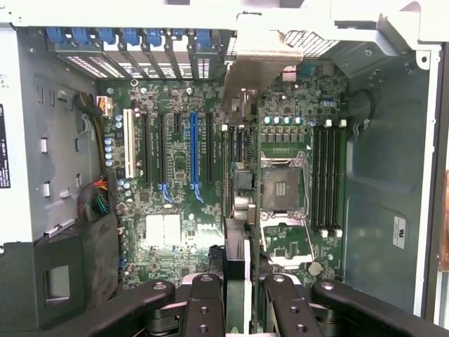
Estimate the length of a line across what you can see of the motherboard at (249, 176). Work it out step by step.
Physical size: about 30.2 cm
Endpoints: (117, 184), (343, 172)
Size in the image = sqrt((343 - 117)^2 + (184 - 172)^2) = 226 px
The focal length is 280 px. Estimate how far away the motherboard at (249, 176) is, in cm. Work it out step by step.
Depth = focal length * physical size / size in the image = 280 * 30.2 / 226 = 37.4 cm
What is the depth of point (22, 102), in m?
0.208
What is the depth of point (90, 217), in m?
0.294
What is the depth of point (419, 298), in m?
0.241
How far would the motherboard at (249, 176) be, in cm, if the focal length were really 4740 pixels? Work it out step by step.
Depth = focal length * physical size / size in the image = 4740 * 30.2 / 226 = 633.4 cm
